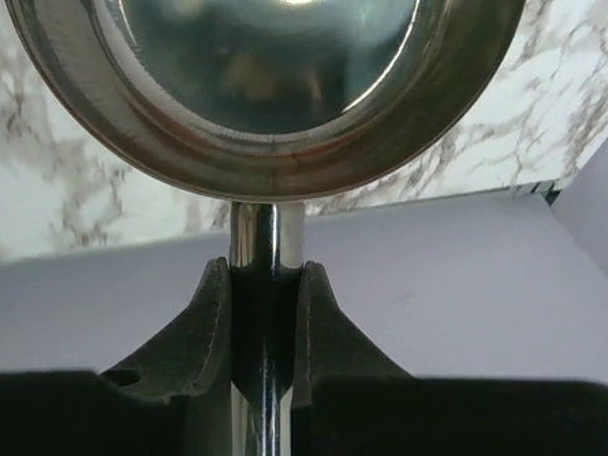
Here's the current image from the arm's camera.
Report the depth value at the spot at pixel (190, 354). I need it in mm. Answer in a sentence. Measured from the camera, the spot at pixel (190, 354) is 84 mm away.
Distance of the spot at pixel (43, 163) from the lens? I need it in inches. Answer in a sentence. The range from the camera to the spot at pixel (43, 163) is 14.0 in.
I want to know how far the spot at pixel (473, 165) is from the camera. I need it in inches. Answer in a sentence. The distance between the lens and the spot at pixel (473, 165) is 21.2 in.
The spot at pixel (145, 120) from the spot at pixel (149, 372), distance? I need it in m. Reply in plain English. Straight-line distance, the spot at pixel (145, 120) to the spot at pixel (149, 372): 0.071 m.
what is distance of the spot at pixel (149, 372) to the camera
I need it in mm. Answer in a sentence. From the lens, the spot at pixel (149, 372) is about 76 mm away.
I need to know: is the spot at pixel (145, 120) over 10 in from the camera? No.
